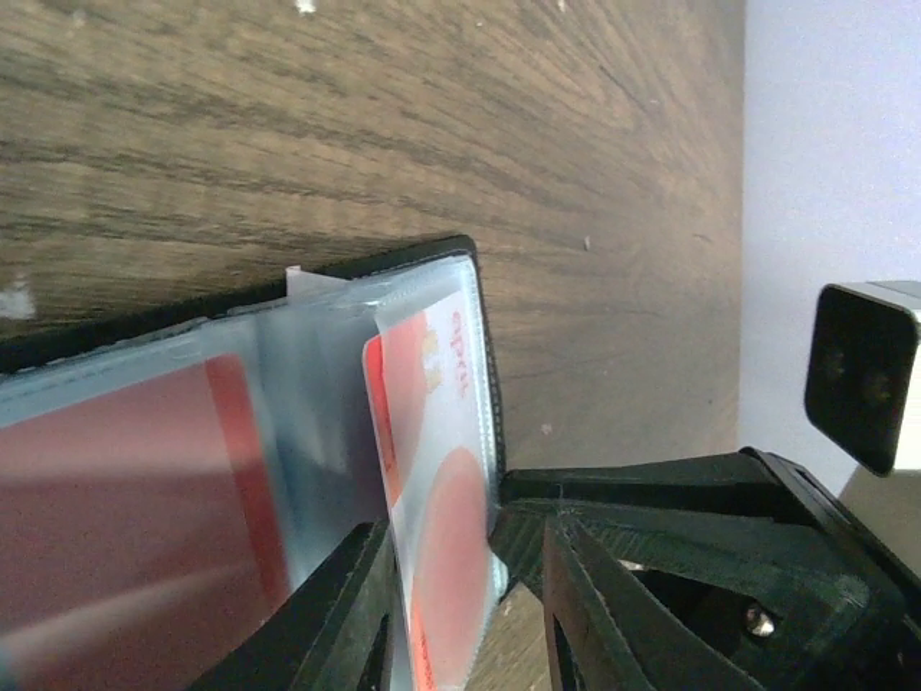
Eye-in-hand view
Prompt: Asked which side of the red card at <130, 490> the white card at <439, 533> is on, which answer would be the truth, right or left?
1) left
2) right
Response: 2

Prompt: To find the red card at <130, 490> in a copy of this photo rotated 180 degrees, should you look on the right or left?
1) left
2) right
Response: 2

